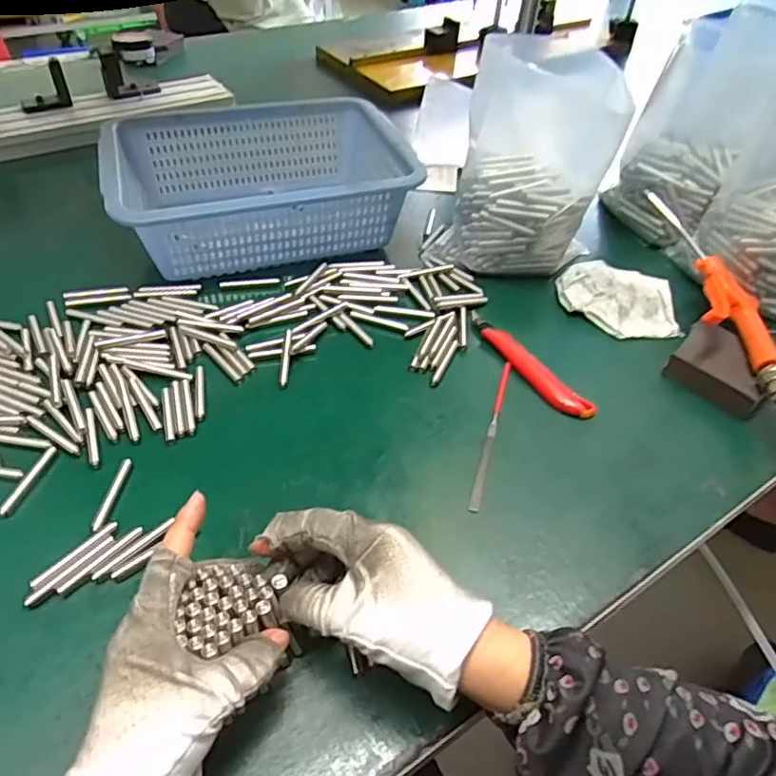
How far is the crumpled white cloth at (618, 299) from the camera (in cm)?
59.1
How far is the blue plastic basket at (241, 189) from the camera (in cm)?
66.2
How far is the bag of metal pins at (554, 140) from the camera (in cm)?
58.7
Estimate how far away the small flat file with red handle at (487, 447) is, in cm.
47.5
